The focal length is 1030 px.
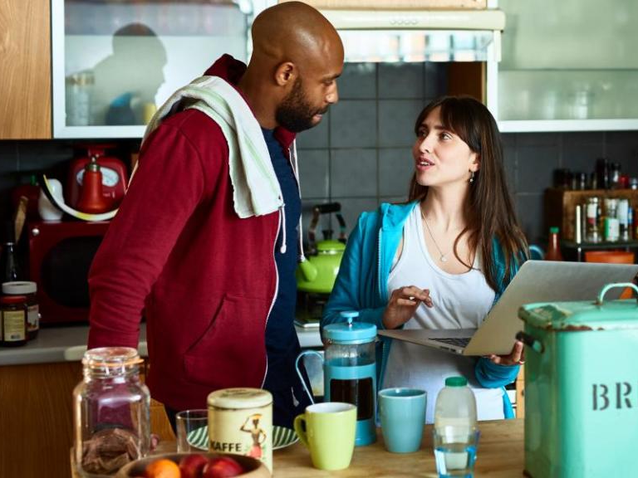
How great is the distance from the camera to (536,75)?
3284mm

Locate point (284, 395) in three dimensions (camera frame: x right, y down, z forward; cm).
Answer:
(-7, 31, 205)

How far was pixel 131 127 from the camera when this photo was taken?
302 cm

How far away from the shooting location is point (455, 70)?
344 cm

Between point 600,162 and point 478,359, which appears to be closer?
point 478,359

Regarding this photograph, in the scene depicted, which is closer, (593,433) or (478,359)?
(593,433)

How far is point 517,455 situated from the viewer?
1582 millimetres

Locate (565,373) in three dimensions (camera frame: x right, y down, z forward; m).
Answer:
(0.33, 0.18, 1.38)

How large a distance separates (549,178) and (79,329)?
5.58ft

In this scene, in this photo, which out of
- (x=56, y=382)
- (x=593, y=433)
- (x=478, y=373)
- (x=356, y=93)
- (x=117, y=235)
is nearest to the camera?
(x=593, y=433)

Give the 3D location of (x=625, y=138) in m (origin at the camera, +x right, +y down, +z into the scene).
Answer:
(1.10, -0.36, 3.65)

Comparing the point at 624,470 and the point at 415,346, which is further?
the point at 415,346

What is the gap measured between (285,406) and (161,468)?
2.73 feet

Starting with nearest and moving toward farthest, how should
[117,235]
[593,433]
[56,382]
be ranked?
[593,433]
[117,235]
[56,382]

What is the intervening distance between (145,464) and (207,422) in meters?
0.22

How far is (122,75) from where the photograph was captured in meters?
3.03

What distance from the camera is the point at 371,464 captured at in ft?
5.07

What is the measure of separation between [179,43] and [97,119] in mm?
327

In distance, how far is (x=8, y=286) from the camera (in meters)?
2.82

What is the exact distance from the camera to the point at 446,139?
7.40ft

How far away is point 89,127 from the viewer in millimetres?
2989

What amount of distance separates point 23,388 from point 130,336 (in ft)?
4.05

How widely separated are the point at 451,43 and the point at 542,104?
485mm
